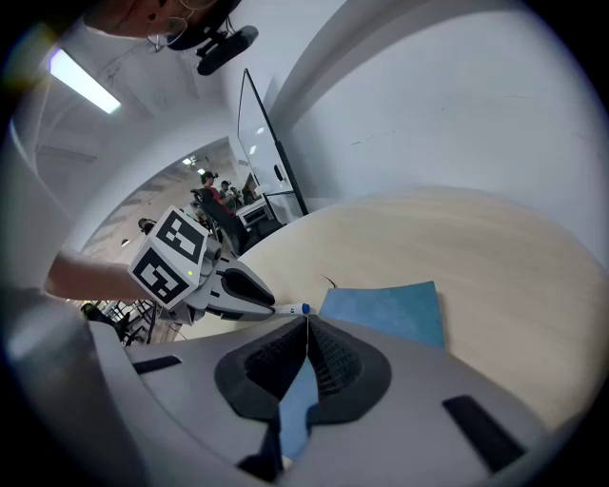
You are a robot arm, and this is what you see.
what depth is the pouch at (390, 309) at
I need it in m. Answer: 0.15 m
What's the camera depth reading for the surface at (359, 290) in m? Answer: 0.20 m
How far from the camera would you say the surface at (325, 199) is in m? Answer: 1.30 m
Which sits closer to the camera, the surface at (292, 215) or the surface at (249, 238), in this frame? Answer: the surface at (249, 238)
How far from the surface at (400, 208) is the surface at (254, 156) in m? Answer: 1.56 m
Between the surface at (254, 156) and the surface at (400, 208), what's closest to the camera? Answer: the surface at (400, 208)
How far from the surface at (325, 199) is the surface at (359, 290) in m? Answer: 1.20 m
